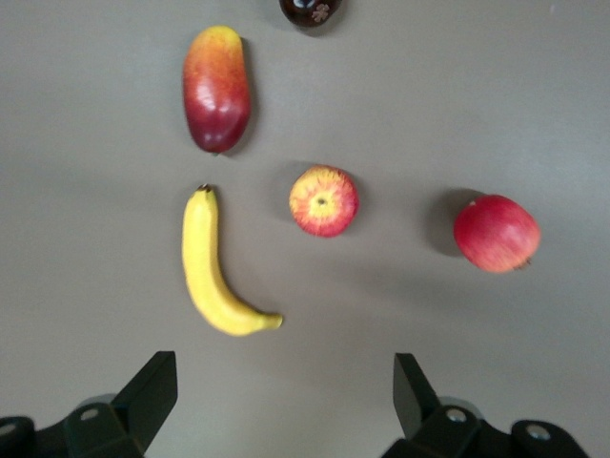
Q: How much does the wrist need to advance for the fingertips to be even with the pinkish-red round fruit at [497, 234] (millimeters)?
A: 189 mm
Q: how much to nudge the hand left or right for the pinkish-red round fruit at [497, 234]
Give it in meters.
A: 0.189 m to the right
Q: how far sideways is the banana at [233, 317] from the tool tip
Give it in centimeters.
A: 7.8 cm to the left
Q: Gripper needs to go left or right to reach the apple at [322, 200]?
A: right
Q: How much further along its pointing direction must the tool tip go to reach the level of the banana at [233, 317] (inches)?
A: 10.7 in
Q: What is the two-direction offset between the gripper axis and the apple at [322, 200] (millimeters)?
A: 24 mm to the right, then 76 mm up
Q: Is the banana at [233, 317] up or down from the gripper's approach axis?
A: down
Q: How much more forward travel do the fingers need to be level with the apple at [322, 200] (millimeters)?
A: 205 mm
